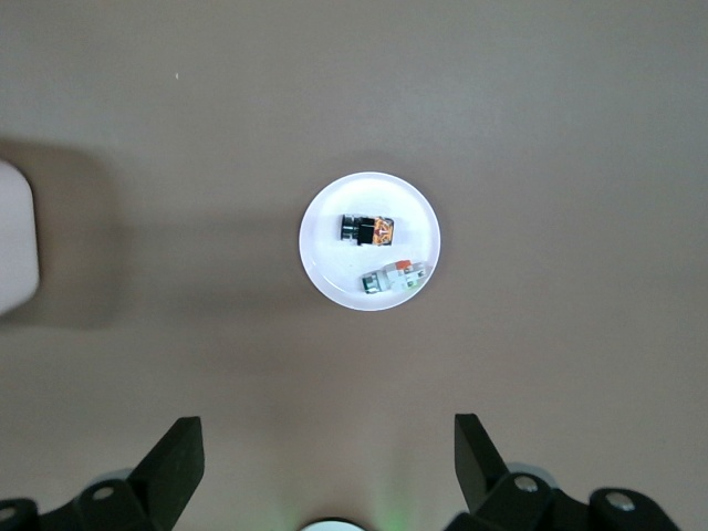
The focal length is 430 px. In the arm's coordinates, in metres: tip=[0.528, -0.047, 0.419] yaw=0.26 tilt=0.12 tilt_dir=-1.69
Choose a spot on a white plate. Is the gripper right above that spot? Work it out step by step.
White plate: at (335, 264)
Going straight down, the gripper lands at: (359, 243)
Offset right in the picture: about -0.033 m
Offset up in the picture: about -0.035 m
Picture right, in the arm's axes = (cos(yaw), sin(yaw)) = (cos(0.26), sin(0.26)) = (0.966, 0.257)
Picture up, in the arm's axes = (-sin(yaw), cos(yaw)) = (-0.257, 0.966)
Move = offset right * picture right + offset up * picture up = -0.033 * (0.966, 0.257) + (-0.035) * (-0.257, 0.966) = (-0.023, -0.042) m
Target = tip + move = (0.528, -0.047) + (-0.023, -0.042) = (0.505, -0.089) m
Length of the move = sqrt((-0.023)^2 + (-0.042)^2) = 0.048 m
Lined up (within 0.02 m)? 0.048 >= 0.02, so no
